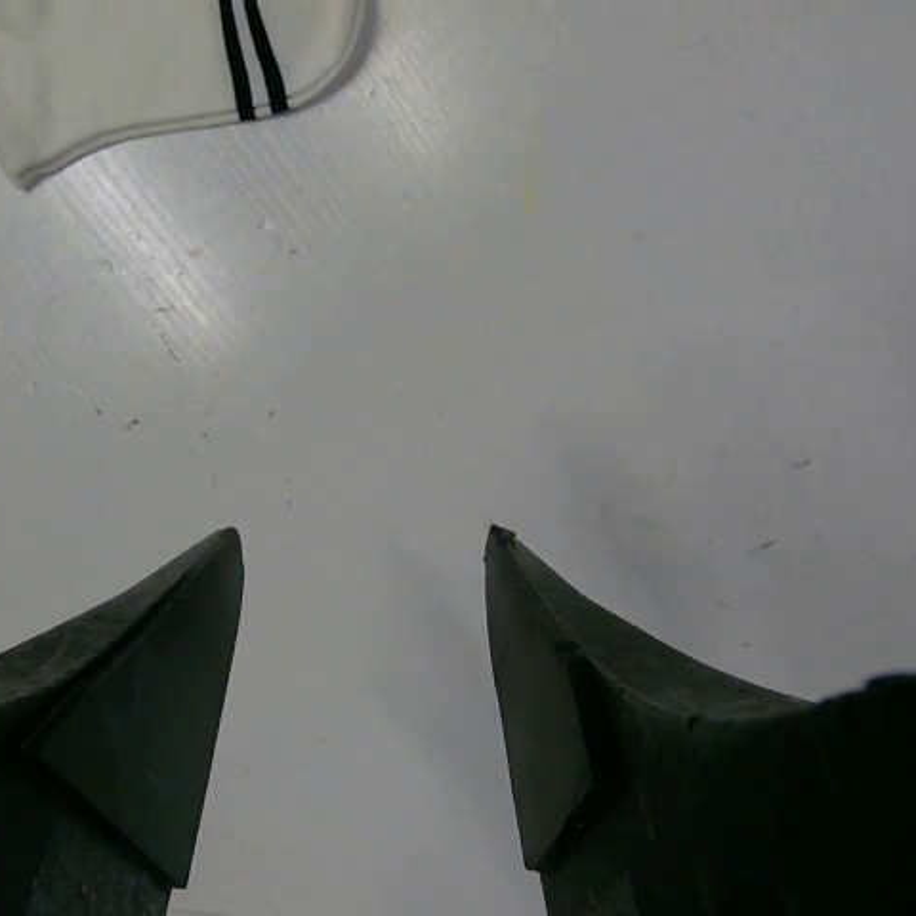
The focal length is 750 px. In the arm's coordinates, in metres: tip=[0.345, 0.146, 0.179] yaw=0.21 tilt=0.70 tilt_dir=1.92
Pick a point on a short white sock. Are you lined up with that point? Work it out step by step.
Short white sock: pixel (56, 81)
Going straight down, the gripper lands at: (426, 424)
Gap right in the picture ≈ -0.150 m
Gap up in the picture ≈ 0.139 m
Picture right, in the arm's axes = (cos(yaw), sin(yaw)) = (cos(0.21), sin(0.21)) = (0.978, 0.208)
Picture up, in the arm's axes = (-sin(yaw), cos(yaw)) = (-0.208, 0.978)
Move = gap right × picture right + gap up × picture up = -0.150 × (0.978, 0.208) + 0.139 × (-0.208, 0.978) = (-0.176, 0.105) m
Goal = tip + move = (0.345, 0.146) + (-0.176, 0.105) = (0.169, 0.251) m
Distance to move = √((-0.176)² + 0.105²) = 0.205 m
Lined up (within 0.02 m)? 0.205 ≥ 0.02, so no
